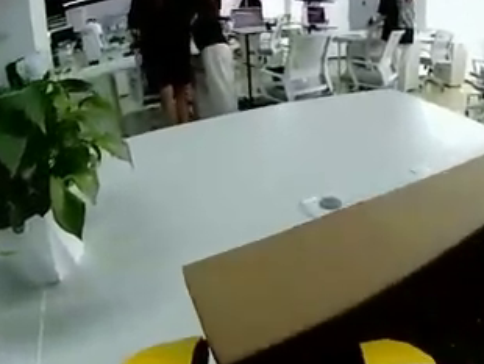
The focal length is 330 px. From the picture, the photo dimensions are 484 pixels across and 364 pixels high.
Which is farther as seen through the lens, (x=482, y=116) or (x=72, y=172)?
(x=482, y=116)

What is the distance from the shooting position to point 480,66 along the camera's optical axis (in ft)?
10.472

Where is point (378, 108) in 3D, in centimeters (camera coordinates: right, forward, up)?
(43.7, 98.7, 24.2)

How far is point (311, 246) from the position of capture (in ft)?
0.374

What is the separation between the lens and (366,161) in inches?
26.71

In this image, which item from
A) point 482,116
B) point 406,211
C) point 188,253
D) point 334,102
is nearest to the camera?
point 406,211

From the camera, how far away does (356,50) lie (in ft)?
12.231

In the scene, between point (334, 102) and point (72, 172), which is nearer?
point (72, 172)

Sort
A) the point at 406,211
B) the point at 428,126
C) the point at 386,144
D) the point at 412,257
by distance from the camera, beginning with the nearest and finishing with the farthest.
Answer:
1. the point at 412,257
2. the point at 406,211
3. the point at 386,144
4. the point at 428,126

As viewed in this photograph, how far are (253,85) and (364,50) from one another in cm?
149.7

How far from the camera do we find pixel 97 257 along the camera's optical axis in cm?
49.6

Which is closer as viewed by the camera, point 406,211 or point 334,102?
point 406,211

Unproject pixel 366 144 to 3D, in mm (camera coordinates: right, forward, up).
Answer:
(299, 758, 93)

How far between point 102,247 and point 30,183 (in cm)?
19.5

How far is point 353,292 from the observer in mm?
95

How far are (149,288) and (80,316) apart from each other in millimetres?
110

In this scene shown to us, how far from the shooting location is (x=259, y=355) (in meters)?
0.083

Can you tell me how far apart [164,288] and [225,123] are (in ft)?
2.068

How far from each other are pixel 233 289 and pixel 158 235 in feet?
1.503

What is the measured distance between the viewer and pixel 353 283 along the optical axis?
98 millimetres

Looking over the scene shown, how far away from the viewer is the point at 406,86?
3.551 metres

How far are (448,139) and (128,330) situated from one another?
0.838 meters

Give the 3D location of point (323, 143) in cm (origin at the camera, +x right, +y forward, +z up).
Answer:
(19.8, 78.3, 9.6)
